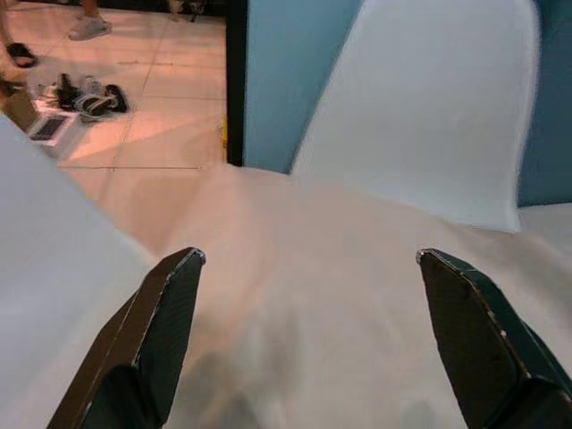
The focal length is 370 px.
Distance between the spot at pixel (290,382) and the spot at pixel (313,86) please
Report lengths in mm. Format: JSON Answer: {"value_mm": 328}
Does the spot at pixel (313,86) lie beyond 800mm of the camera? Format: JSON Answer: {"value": false}
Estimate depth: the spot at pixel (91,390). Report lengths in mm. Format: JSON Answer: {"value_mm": 62}
